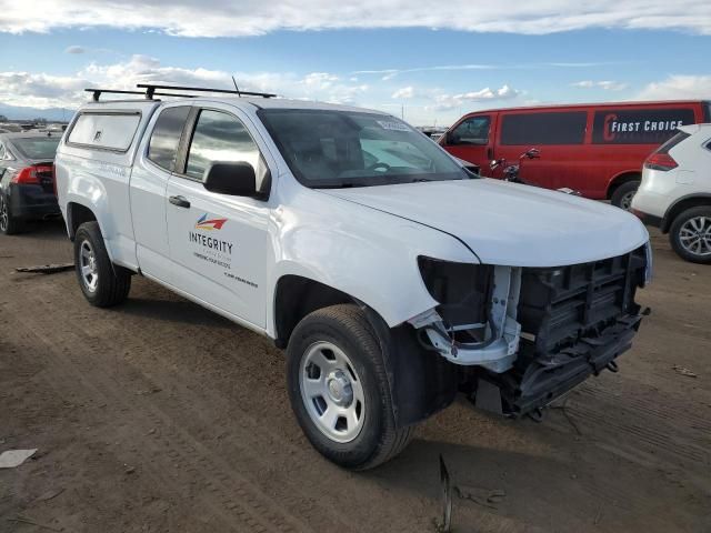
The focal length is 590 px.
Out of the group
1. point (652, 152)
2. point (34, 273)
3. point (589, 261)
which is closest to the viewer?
point (589, 261)

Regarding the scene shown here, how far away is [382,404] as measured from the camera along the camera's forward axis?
8.96ft

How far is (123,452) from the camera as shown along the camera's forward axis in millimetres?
3227

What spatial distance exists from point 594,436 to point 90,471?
9.22 ft

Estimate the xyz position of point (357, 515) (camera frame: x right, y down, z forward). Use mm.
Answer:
(8, 1164, 2748)

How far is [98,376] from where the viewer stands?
4.14 metres

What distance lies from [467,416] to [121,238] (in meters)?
3.18

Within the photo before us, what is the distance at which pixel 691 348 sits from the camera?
15.8 ft

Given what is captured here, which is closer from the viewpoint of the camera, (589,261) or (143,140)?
(589,261)

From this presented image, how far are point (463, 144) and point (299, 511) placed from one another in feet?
32.2

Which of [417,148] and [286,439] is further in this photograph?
[417,148]

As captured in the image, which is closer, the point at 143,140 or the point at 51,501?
the point at 51,501

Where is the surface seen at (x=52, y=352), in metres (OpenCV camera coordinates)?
(-2.33, 0.66, 4.54)

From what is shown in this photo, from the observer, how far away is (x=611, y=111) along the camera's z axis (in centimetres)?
1012

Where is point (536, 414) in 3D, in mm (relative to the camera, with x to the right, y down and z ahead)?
(885, 727, 2887)

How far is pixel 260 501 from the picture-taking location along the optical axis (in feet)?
9.29

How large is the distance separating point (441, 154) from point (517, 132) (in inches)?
286

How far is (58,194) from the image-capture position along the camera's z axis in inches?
238

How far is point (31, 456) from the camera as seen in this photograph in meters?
3.17

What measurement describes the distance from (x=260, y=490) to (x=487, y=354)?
1323 millimetres

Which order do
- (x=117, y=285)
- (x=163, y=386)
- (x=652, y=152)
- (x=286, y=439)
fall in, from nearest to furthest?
1. (x=286, y=439)
2. (x=163, y=386)
3. (x=117, y=285)
4. (x=652, y=152)

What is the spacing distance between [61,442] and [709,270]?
298 inches

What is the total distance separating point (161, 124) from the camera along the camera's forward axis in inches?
181
